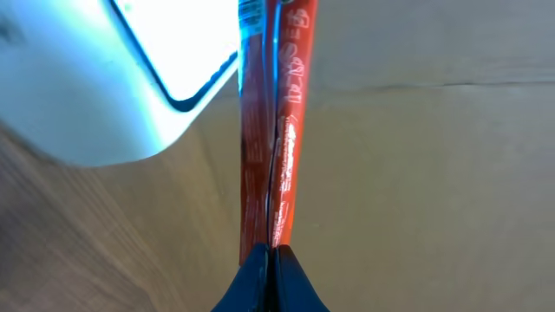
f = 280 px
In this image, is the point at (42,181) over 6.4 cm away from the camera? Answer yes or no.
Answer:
yes
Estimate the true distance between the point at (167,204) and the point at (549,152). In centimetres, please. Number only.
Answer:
34.8
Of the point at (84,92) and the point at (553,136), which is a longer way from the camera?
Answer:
point at (553,136)
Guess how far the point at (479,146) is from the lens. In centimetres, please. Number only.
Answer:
26.8
